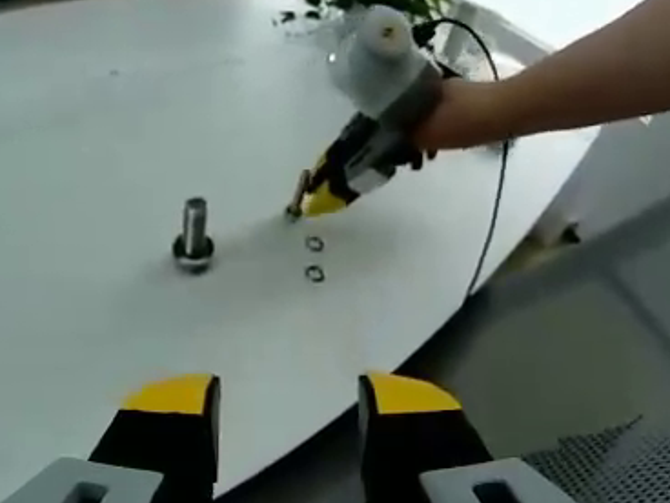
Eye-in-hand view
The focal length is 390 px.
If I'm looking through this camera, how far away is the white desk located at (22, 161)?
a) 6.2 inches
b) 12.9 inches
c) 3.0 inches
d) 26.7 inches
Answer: b
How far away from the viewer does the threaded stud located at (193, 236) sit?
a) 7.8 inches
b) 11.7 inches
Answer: b
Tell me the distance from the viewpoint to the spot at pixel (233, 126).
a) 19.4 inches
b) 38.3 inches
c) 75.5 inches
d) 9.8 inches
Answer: a
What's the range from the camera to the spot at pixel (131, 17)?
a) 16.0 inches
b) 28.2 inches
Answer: b
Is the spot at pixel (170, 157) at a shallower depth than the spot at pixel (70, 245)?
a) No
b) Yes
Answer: a
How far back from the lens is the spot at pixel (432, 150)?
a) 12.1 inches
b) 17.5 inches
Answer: a
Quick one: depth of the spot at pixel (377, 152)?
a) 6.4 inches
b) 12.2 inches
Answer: b
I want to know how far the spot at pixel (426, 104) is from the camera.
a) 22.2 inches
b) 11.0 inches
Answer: b
